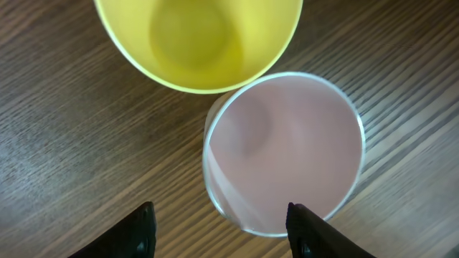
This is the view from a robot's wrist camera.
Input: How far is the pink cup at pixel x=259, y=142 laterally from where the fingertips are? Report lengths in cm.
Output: 2.5 cm right
